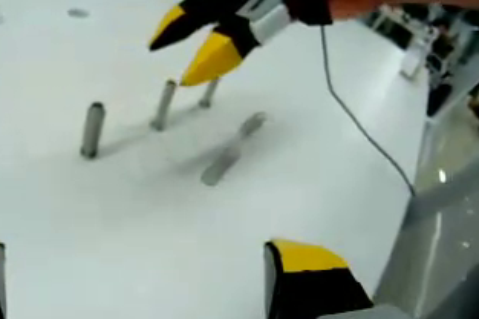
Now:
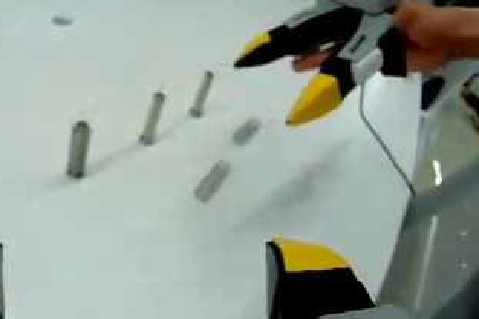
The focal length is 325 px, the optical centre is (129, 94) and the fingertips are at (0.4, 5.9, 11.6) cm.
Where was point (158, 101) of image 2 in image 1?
[170, 89]
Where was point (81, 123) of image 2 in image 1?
[97, 104]
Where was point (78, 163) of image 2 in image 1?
[92, 144]
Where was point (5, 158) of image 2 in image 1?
[20, 139]
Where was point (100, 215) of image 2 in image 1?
[109, 199]
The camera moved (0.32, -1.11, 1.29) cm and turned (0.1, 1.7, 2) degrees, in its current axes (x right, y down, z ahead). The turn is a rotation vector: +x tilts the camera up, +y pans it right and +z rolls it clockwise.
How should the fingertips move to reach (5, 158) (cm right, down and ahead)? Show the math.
In image 1: (20, 139)
Lens distortion: too large to triangulate
Depth by eye: about 27.7 cm
Right of the camera: about -11.3 cm
Down from the camera: about 5.9 cm
From the fingertips = (right, down, depth) - fingertips = (-11.3, 5.9, 27.7) - (0.4, 5.9, 11.6) = (-11.7, 0.0, 16.1) cm
Between the fingers? no
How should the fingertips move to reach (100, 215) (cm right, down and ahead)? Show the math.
In image 1: (109, 199)
Lens distortion: too large to triangulate
Depth by eye: about 24.9 cm
Right of the camera: about -2.3 cm
Down from the camera: about 9.8 cm
From the fingertips = (right, down, depth) - fingertips = (-2.3, 9.8, 24.9) - (0.4, 5.9, 11.6) = (-2.7, 3.9, 13.3) cm
Between the fingers? no
